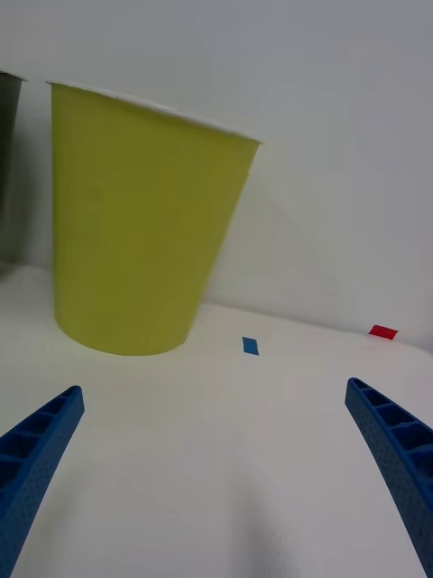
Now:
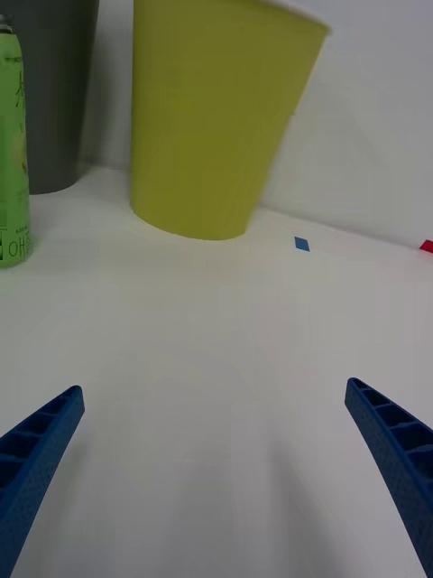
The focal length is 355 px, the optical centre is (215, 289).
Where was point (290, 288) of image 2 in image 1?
[239, 412]
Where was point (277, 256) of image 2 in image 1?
[224, 366]
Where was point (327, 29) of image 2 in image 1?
[259, 142]
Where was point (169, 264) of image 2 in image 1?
[94, 398]
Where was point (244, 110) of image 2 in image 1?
[176, 222]
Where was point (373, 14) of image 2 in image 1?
[301, 124]
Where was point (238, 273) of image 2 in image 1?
[179, 399]
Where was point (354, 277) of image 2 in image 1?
[309, 384]
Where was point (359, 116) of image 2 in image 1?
[298, 212]
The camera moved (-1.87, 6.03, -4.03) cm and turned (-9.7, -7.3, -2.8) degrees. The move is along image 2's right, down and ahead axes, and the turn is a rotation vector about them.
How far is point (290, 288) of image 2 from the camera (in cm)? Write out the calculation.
Match in image 1: (239, 412)
Lens distortion: small
Without the rotation = (239, 412) rotated by (9.7, 7.3, 2.8) degrees = (279, 351)
Parallax in y = 351 − 288 = 63 px
Pixels from centre = 351 − 289 = 62 px
Depth = (focal length × move down − pixels from centre × move ahead) / parallax = (355 × 6.03 − 62 × (-4.03)) / 63 = (2140.65 − (-249.86)) / 63 = 2390.51 / 63 = 37.9 cm
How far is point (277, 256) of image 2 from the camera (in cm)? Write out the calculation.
Match in image 1: (224, 366)
Lens distortion: small
Without the rotation = (224, 366) rotated by (9.7, 7.3, 2.8) degrees = (267, 307)
Parallax in y = 307 − 256 = 51 px
Pixels from centre = 307 − 289 = 18 px
Depth = (focal length × move down − pixels from centre × move ahead) / parallax = (355 × 6.03 − 18 × (-4.03)) / 51 = (2140.65 − (-72.54)) / 51 = 2213.19 / 51 = 43.4 cm
